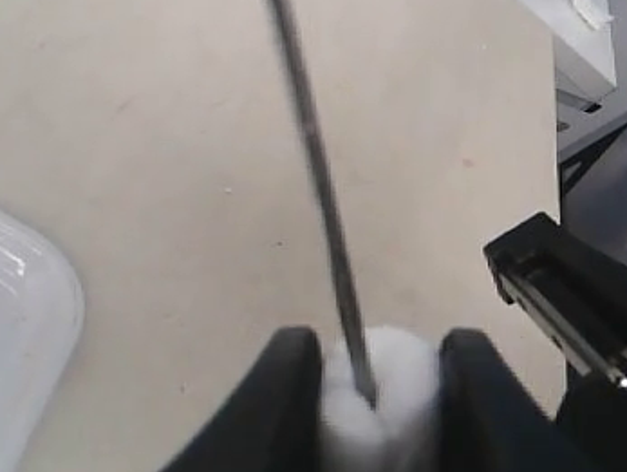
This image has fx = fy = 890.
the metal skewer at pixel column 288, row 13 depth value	520 mm
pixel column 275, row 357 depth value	107 mm
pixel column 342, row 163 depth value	476 mm
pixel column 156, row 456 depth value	326 mm
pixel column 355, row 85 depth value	522 mm
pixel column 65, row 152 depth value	368 mm
